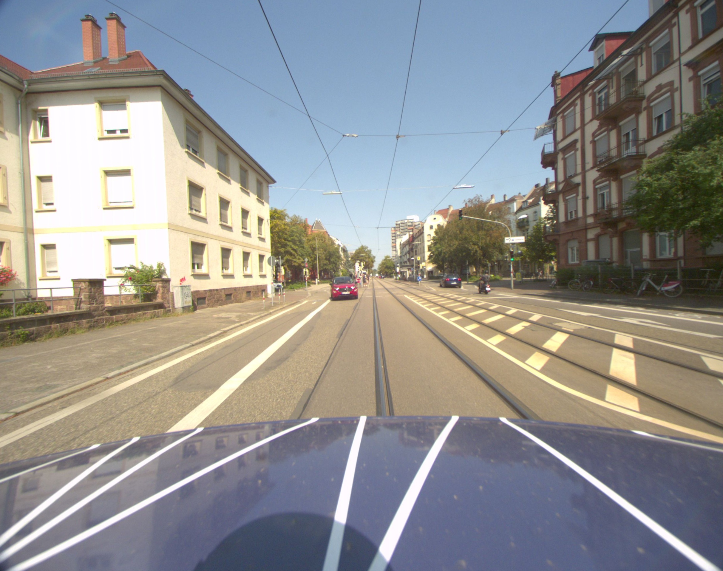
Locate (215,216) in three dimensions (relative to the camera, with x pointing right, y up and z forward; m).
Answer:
(-8.36, 3.96, 15.56)

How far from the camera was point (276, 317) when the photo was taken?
502 inches

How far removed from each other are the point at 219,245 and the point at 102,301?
7.33m

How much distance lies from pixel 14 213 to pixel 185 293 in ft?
24.3

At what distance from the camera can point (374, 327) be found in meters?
8.71

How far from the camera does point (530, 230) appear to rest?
60781mm

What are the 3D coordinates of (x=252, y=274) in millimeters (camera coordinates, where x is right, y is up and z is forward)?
(-8043, 834, 20043)

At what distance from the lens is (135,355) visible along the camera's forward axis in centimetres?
652

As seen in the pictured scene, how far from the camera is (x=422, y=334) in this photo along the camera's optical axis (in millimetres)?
8024

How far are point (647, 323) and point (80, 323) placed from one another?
55.4 ft

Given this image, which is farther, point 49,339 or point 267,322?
point 267,322

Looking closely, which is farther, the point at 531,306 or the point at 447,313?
the point at 531,306

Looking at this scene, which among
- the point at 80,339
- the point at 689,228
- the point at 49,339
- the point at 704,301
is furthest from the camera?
the point at 704,301

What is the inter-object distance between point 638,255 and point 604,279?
19.4 feet

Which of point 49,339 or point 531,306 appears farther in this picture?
point 531,306

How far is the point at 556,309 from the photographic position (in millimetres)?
11533

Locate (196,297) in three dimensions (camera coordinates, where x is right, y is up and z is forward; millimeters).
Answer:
(-8248, -589, 13673)

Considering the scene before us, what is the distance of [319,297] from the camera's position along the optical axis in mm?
24650

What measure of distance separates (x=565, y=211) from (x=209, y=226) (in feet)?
91.1

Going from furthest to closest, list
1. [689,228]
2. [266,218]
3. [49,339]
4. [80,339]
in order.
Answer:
1. [266,218]
2. [689,228]
3. [80,339]
4. [49,339]

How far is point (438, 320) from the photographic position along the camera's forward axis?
33.9 ft

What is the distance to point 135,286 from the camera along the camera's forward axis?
11.6 metres

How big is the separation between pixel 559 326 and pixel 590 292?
1066 centimetres
